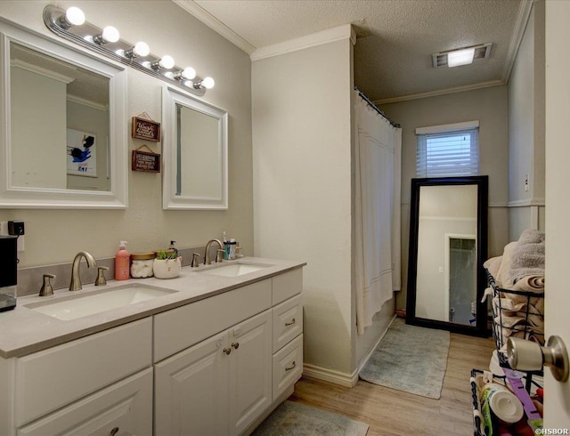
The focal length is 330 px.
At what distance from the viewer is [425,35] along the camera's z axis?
2.40 meters

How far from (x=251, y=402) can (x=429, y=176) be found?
9.76ft

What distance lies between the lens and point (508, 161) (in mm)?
3213

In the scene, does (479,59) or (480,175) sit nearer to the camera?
(479,59)

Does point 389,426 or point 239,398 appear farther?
point 389,426

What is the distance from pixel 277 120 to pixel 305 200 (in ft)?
2.21

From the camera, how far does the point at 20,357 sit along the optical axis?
827 millimetres

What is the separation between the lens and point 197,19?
2.14 meters

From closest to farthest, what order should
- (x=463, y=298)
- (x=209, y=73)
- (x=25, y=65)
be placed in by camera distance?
(x=25, y=65)
(x=209, y=73)
(x=463, y=298)

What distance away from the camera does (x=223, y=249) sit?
89.0 inches

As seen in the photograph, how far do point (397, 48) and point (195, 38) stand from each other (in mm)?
1555

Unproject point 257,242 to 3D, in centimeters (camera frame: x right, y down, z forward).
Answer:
(-22, 20, 267)

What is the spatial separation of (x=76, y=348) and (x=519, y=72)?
3.19m

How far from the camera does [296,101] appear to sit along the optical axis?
8.16 ft

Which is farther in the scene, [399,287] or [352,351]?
[399,287]

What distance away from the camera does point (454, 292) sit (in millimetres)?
3338

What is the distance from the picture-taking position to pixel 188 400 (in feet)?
4.28

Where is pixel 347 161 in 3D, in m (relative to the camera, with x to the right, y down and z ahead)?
(0.44, -0.39, 2.29)

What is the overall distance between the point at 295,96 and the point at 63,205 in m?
1.72

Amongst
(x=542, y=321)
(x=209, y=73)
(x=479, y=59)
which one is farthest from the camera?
(x=479, y=59)

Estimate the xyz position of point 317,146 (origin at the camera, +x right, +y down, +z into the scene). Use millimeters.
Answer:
(238, -525, 2404)

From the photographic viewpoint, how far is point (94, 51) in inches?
61.4

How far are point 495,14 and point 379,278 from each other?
2.07 m
